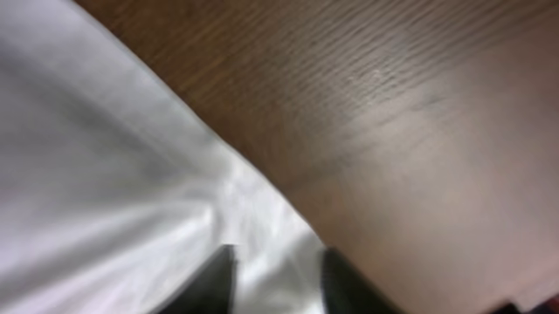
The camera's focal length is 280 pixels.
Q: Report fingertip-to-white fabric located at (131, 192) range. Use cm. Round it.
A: 6
